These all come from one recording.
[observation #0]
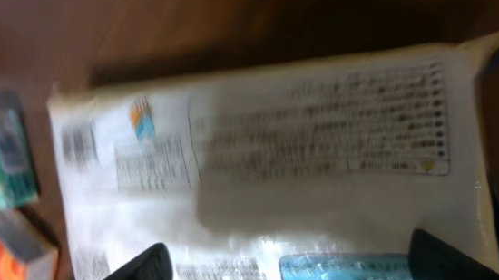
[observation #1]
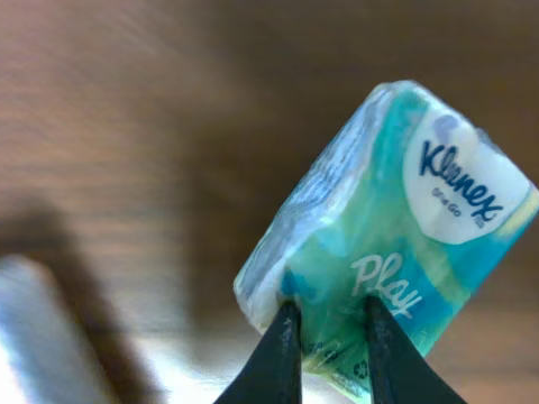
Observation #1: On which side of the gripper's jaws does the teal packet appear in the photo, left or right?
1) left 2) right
2) right
